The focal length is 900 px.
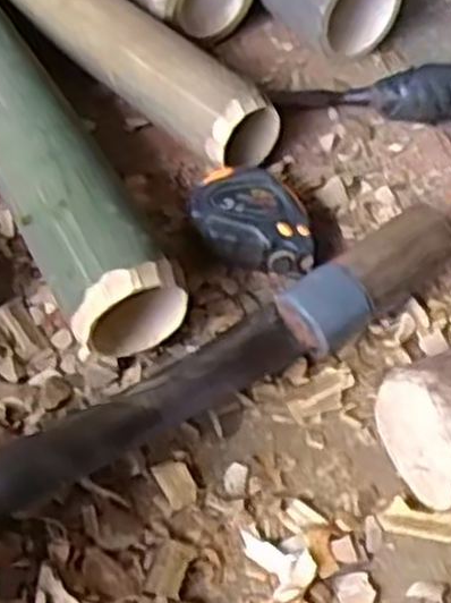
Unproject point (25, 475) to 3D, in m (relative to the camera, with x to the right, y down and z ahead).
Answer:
(-0.093, 0.081, 0.422)

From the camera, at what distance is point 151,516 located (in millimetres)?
437

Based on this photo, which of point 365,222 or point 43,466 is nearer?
point 43,466

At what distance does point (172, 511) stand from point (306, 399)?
3.51 inches

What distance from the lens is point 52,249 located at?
0.457 meters

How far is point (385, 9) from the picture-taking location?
622mm

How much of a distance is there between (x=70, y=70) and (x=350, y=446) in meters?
0.319

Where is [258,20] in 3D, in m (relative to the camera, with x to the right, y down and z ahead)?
(0.024, -0.203, 0.649)

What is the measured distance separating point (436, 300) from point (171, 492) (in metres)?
0.190

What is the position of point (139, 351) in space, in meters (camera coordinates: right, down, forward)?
(-0.045, 0.026, 0.478)

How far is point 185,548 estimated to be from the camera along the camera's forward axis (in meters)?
0.427

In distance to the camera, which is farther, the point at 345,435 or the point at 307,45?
the point at 307,45

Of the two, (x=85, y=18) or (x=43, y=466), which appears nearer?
(x=43, y=466)

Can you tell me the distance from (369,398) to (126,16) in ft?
0.937

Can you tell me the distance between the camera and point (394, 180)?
57.0 cm

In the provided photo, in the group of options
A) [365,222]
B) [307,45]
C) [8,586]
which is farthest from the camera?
[307,45]

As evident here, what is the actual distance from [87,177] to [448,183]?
0.236m

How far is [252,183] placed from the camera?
518mm

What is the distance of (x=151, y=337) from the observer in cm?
46.8

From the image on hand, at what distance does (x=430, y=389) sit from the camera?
40.6cm

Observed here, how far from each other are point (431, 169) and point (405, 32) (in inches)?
6.07

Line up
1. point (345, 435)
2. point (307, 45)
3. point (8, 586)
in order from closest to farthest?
point (8, 586), point (345, 435), point (307, 45)

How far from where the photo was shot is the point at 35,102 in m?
0.507
